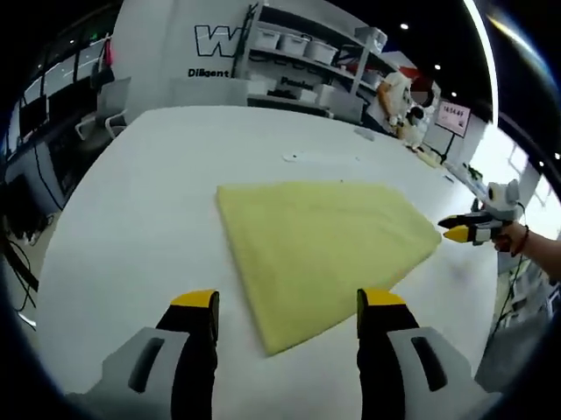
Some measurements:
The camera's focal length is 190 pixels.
The surface at column 175, row 174: less than 17 centimeters from camera? True or false? false
Tell me the distance from the viewpoint to the yellow garment at column 320, row 242. (in cm) 22.1
From the camera's point of view, is the white table at column 131, row 219 more than 40 centimeters away? True or false? false
Which is closer to where the photo was taken from, the surface at column 354, row 122 or the surface at column 158, row 150? surface at column 158, row 150
